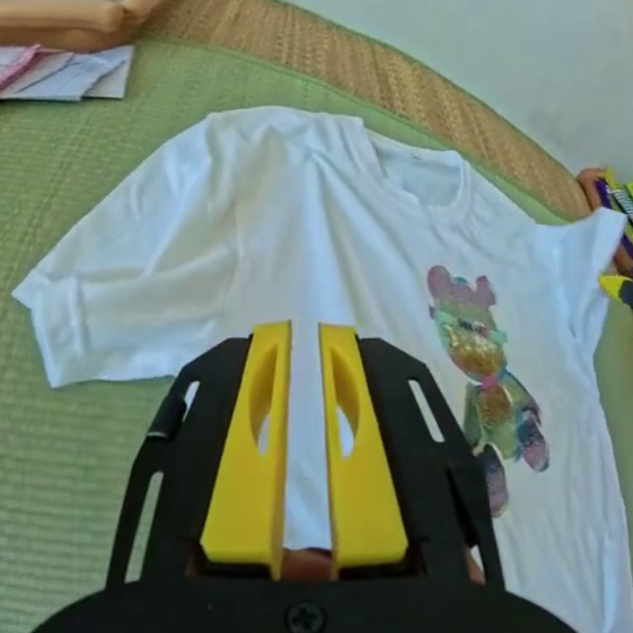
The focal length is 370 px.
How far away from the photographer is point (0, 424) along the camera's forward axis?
6.69 inches

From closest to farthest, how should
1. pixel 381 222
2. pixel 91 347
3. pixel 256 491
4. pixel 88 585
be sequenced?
1. pixel 256 491
2. pixel 88 585
3. pixel 91 347
4. pixel 381 222

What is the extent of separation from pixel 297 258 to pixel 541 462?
344 millimetres

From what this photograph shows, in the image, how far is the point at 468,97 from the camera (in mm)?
711

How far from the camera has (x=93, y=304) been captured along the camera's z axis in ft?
0.717

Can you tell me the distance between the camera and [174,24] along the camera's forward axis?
41.1 cm

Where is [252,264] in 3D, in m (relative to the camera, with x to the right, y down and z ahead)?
(-0.050, -0.042, 0.292)

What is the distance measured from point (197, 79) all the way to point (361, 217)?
9.99 inches

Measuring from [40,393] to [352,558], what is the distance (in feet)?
0.728

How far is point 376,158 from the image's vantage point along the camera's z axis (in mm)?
420

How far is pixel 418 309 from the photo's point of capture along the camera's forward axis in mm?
353

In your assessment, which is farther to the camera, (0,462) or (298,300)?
(298,300)

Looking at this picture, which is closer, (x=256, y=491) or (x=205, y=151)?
(x=256, y=491)

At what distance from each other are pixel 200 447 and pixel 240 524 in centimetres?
2.1

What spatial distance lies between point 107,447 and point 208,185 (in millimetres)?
223

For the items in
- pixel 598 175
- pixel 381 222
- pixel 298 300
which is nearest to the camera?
pixel 298 300

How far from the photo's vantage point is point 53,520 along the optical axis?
0.529ft

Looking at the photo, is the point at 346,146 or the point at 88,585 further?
the point at 346,146

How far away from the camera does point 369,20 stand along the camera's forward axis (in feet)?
1.979

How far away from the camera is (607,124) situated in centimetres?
72.9

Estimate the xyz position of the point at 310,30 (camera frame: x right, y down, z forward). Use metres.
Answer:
(-0.008, -0.503, 0.548)

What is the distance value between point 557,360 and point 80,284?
539mm

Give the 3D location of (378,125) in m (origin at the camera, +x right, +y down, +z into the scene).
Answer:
(0.087, -0.266, 0.479)
